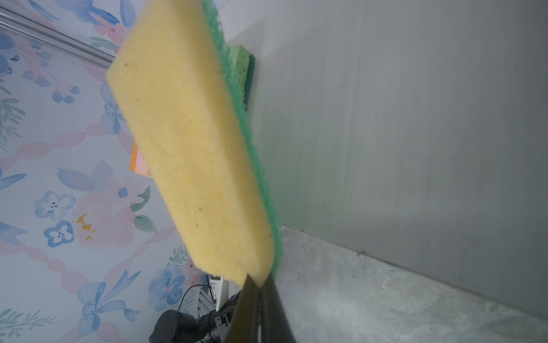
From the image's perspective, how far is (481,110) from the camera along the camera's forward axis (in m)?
0.067

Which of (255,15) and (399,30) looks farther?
(255,15)

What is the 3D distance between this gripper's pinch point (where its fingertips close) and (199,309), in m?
0.892

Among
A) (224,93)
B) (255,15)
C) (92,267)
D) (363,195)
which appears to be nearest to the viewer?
(224,93)

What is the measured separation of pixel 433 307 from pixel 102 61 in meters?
0.940

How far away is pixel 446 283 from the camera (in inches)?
2.69

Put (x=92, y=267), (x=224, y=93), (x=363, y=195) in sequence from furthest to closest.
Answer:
(x=92, y=267) > (x=363, y=195) > (x=224, y=93)

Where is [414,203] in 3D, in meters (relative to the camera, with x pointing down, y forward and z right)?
(0.012, 0.077, 0.062)

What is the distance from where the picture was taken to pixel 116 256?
60.1cm

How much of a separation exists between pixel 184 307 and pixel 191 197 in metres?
0.878

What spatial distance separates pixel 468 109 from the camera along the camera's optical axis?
69mm

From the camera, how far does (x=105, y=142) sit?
0.586 m

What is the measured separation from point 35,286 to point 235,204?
0.735 meters

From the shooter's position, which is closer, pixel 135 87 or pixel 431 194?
pixel 431 194

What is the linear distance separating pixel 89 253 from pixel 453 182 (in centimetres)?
77.4

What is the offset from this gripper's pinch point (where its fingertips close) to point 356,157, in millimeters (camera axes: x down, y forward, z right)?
(-57, 1, 49)

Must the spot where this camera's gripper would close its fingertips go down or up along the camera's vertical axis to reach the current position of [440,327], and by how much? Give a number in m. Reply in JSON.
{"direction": "down", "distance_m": 0.181}

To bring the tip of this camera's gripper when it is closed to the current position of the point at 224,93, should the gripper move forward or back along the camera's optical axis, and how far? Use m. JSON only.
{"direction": "back", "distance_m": 0.025}

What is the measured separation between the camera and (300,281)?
487mm

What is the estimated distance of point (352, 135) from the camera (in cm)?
9.7

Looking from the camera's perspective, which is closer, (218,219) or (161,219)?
(218,219)

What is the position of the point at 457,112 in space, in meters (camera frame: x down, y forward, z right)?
(-0.020, 0.071, 0.073)

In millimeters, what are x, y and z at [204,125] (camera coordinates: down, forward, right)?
(-16, 73, -21)

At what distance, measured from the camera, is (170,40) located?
0.223 feet

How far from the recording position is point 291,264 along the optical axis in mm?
512

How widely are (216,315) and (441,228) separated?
42.5 cm

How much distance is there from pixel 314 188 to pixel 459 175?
0.058 meters
